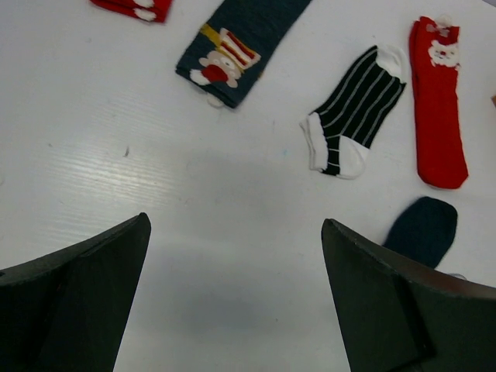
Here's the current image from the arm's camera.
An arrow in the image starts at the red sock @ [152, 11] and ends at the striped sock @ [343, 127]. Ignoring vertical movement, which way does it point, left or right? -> right
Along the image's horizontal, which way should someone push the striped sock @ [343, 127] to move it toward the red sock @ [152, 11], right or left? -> left
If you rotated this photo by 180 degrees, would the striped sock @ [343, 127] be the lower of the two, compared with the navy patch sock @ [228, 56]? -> no
